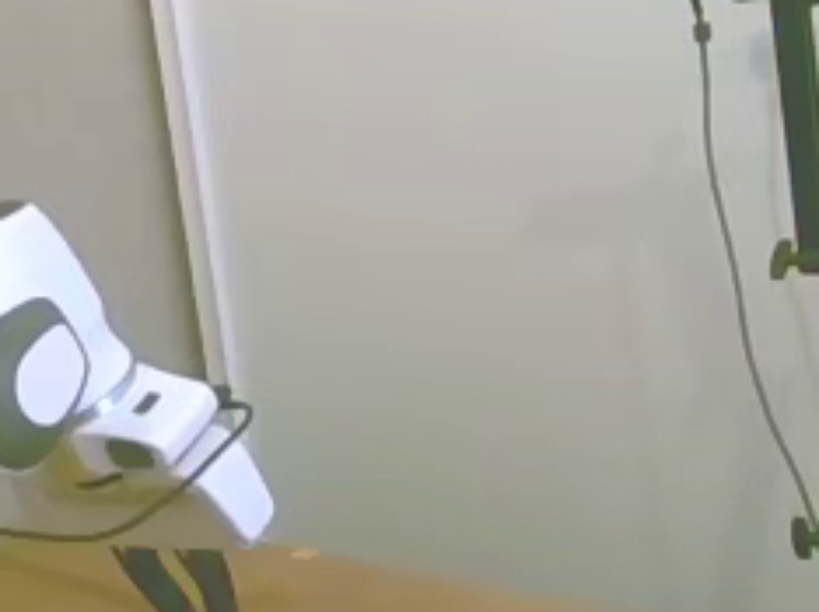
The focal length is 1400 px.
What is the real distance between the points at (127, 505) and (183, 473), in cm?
7.9
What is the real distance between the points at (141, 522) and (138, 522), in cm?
0.3
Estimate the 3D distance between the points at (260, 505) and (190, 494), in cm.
4.5
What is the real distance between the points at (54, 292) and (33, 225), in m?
0.042
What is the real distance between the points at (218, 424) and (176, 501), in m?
0.057
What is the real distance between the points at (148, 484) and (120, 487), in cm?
2.7
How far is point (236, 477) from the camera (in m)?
0.871
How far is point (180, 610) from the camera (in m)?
0.985
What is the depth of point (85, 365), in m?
0.822
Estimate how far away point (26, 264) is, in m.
0.820
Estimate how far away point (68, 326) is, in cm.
81.4
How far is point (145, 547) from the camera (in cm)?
96.1
